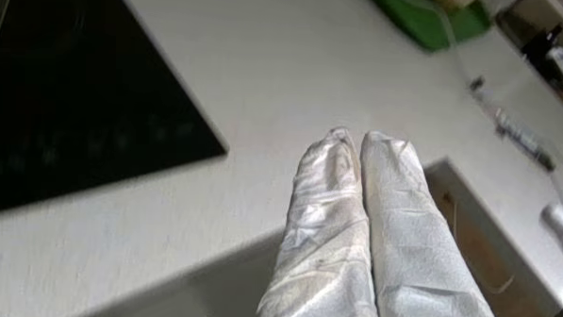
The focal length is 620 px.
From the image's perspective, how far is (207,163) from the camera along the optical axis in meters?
0.649

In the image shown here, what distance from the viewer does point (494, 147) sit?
1039 mm

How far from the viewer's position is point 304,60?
2.947 ft

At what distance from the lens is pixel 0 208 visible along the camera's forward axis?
487mm

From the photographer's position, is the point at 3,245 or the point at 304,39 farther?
the point at 304,39

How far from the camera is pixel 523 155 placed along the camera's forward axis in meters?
1.085

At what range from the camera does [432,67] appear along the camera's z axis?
1.120 metres

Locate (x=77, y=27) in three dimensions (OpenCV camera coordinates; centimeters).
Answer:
(-21.4, -13.8, 66.5)

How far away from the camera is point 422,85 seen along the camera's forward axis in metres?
1.053

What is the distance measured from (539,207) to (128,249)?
70.4 cm

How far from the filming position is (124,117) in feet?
2.035

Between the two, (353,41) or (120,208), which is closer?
(120,208)

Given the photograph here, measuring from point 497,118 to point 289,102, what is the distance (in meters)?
0.486

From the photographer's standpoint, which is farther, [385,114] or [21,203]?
[385,114]

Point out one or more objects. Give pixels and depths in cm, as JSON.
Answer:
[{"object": "black hob", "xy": [62, 97], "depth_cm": 59.3}]

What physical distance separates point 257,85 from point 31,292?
16.44 inches

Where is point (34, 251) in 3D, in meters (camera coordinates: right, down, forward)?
(-0.191, 0.072, 0.482)

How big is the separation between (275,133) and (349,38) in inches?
13.50
